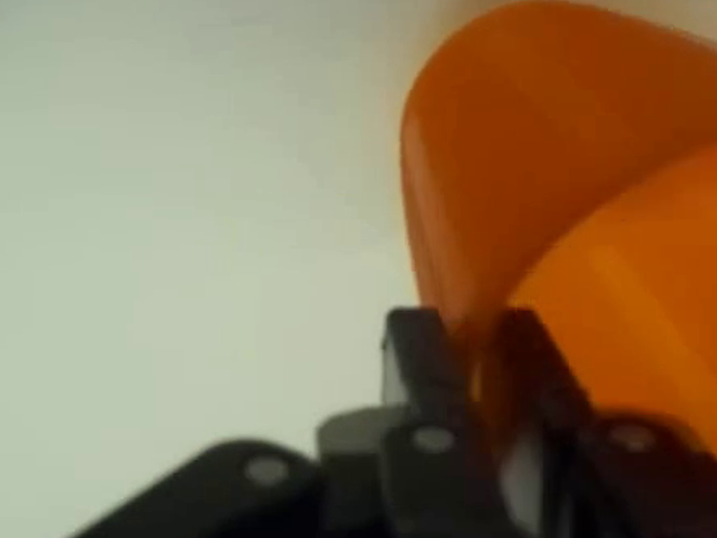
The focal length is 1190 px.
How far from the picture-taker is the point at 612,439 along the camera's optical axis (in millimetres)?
133

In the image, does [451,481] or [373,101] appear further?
[373,101]

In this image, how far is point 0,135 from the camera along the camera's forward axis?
26.3 centimetres

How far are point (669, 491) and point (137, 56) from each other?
0.165m

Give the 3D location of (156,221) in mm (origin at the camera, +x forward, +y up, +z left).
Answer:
(268, 11, 46)

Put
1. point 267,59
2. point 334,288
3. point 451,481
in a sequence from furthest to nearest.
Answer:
point 334,288, point 267,59, point 451,481

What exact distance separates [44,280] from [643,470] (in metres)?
0.185

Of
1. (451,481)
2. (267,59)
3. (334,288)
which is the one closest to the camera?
(451,481)

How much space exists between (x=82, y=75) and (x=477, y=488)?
0.165 meters

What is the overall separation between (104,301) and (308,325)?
1.93 inches

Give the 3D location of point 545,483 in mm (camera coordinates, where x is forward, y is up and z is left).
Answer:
(143, -25, -21)

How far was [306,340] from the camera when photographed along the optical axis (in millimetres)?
276

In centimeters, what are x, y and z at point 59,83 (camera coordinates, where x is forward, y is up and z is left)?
(25.6, 4.1, 6.6)

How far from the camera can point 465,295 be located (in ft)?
0.534

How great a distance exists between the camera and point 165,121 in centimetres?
25.7

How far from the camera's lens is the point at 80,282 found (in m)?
0.277

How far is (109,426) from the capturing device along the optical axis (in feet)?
0.968

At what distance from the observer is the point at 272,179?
0.259 metres

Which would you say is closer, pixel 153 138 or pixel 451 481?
pixel 451 481

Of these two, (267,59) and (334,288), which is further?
(334,288)

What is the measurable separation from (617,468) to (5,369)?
201 mm

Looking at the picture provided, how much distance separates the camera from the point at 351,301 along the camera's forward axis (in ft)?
0.885
